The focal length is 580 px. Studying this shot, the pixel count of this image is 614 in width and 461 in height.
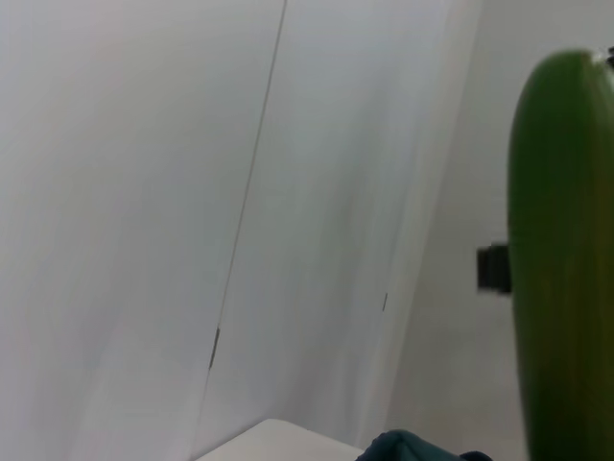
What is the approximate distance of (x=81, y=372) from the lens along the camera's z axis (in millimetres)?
444

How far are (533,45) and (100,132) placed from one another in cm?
156.0

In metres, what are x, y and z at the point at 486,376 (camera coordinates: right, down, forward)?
(0.527, 0.407, 1.668)

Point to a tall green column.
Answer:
[561, 258]

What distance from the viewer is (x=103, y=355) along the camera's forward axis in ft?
1.52

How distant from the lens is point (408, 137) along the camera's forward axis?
3.997ft

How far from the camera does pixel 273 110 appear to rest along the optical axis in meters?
0.64

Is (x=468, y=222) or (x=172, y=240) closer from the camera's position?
(x=172, y=240)

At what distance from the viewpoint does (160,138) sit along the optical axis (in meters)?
0.47

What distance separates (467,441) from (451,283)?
448 mm

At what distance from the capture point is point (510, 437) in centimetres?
163.9

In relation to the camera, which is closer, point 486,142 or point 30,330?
point 30,330

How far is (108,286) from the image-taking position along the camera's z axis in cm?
45.1

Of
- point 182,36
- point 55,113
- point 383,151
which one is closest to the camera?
point 55,113

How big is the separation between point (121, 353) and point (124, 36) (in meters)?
0.25

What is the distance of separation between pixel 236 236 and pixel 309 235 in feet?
0.69

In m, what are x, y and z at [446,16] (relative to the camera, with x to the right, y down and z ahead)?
(0.320, -0.475, 1.292)

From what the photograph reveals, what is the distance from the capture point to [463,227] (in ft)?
5.61
